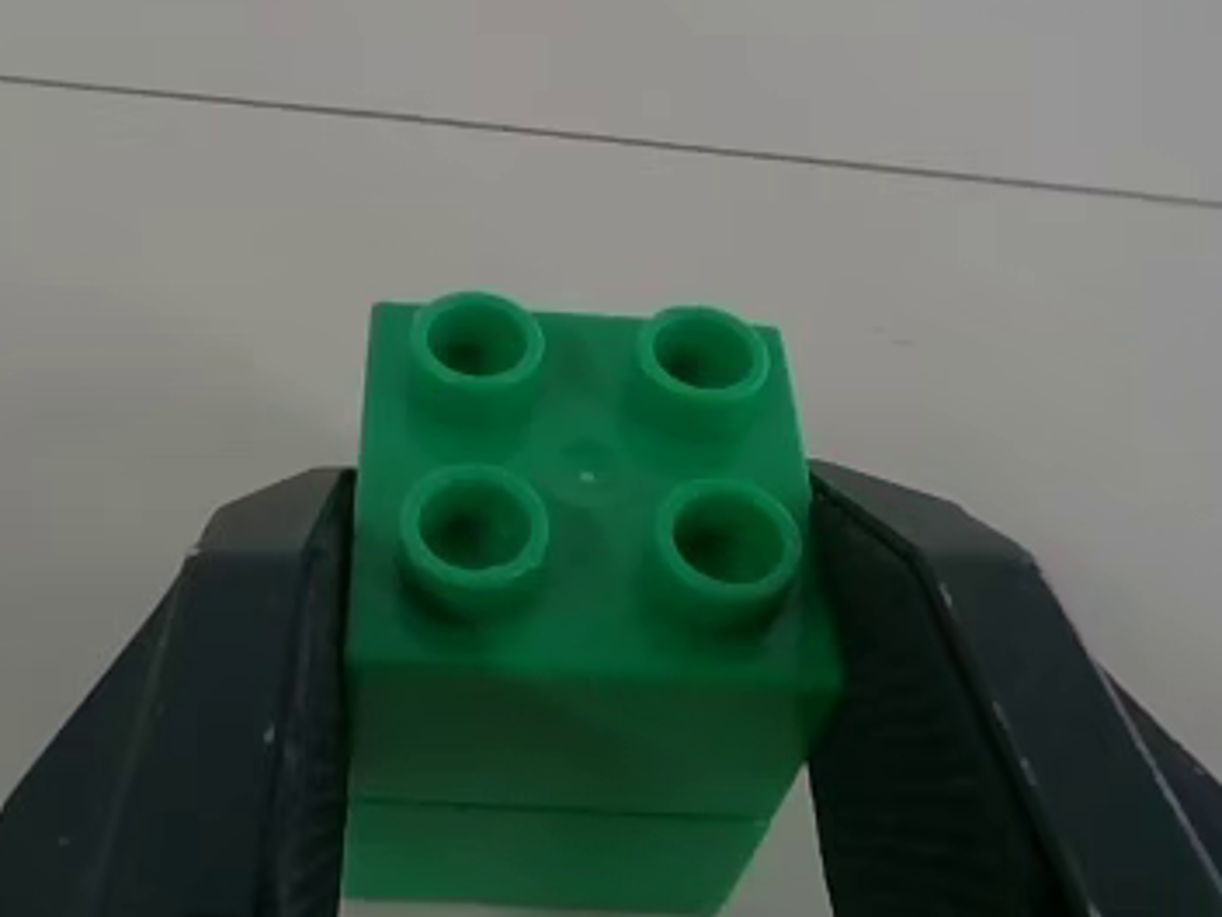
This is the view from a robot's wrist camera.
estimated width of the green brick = 2.8 cm.
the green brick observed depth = 8.6 cm.
